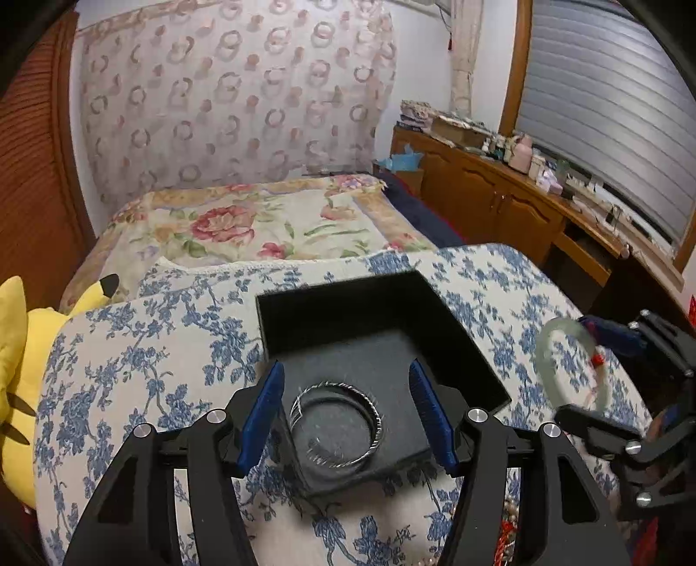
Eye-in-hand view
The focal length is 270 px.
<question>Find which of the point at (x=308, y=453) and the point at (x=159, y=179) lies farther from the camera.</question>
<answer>The point at (x=159, y=179)</answer>
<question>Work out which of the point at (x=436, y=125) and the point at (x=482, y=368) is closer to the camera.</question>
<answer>The point at (x=482, y=368)</answer>
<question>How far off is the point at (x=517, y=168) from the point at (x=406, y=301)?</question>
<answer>Around 63.2 inches</answer>
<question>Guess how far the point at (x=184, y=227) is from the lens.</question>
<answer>Around 33.6 inches</answer>
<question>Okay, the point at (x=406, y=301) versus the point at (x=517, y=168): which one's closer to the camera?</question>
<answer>The point at (x=406, y=301)</answer>
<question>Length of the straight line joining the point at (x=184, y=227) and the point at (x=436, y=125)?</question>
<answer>Around 65.1 inches</answer>
